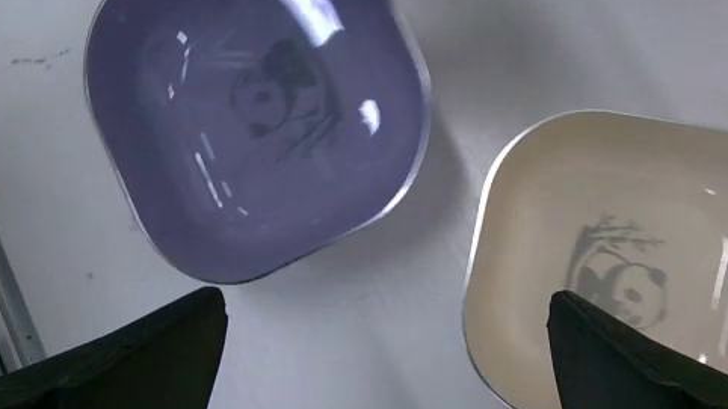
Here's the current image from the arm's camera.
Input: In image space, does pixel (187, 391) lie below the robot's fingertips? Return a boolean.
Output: True.
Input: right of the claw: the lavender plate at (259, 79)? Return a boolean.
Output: false
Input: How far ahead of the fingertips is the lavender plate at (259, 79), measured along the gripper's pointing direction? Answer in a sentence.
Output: The lavender plate at (259, 79) lies ahead of the gripper tips, along the gripper axis, by 0.150 meters.
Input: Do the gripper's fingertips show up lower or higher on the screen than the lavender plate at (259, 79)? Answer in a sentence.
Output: In the image, the gripper's fingertips appear lower than the lavender plate at (259, 79).
